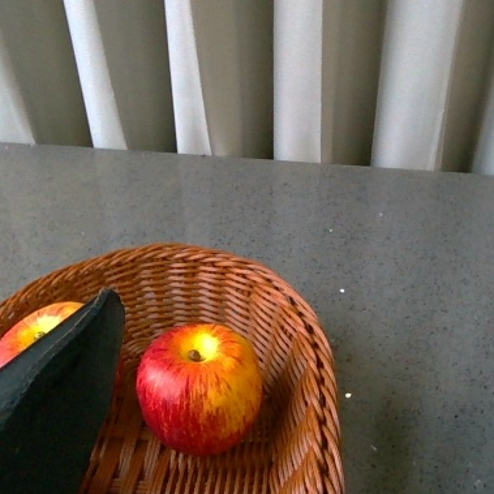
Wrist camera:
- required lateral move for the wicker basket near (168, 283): Left
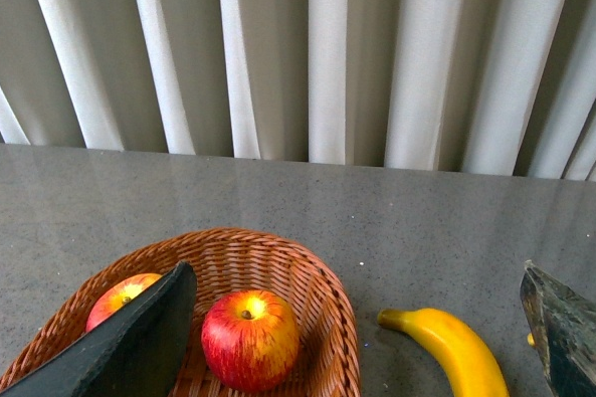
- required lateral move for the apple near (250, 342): Left
